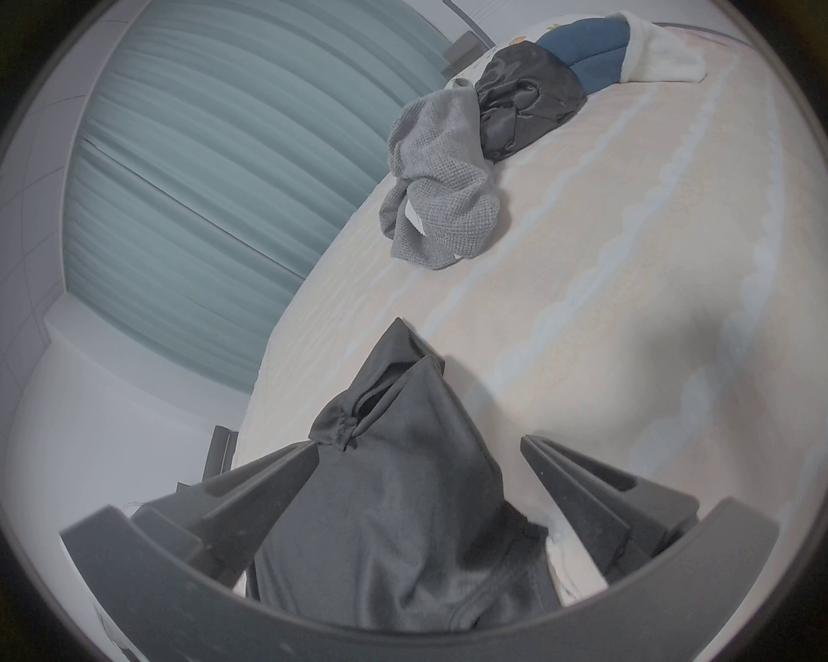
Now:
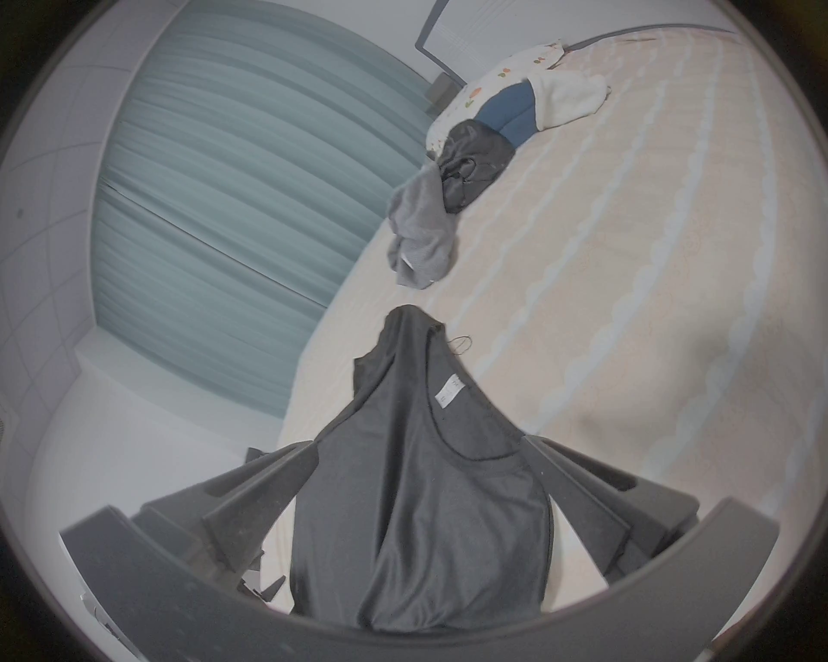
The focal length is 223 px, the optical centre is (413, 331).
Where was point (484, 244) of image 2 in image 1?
[573, 203]
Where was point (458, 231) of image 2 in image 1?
[504, 183]
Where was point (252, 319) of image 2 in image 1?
[224, 288]
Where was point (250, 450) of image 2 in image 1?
[218, 428]
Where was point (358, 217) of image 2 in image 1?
[352, 182]
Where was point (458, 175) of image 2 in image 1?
[510, 104]
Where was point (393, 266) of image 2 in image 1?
[388, 230]
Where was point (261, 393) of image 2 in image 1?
[233, 368]
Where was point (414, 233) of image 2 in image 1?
[438, 167]
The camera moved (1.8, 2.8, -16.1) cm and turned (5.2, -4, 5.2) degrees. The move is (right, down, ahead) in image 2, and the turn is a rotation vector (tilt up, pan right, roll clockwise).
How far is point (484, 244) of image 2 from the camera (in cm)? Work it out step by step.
Match in image 1: (573, 203)
Lens distortion: too large to triangulate
Depth ≈ 28.8 cm
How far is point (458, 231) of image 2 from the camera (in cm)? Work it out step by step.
Match in image 1: (504, 183)
Lens distortion: too large to triangulate
Depth ≈ 36.5 cm
